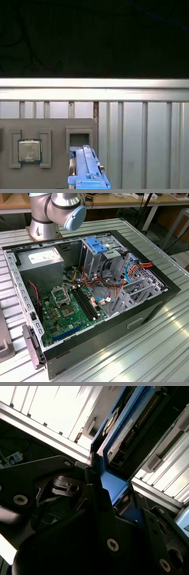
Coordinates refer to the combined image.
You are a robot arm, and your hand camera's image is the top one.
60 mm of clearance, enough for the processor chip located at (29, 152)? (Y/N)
Y
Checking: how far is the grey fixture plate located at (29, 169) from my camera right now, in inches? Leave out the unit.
14.9
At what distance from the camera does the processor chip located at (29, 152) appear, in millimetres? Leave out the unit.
367
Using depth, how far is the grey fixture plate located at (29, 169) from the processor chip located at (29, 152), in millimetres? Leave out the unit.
33
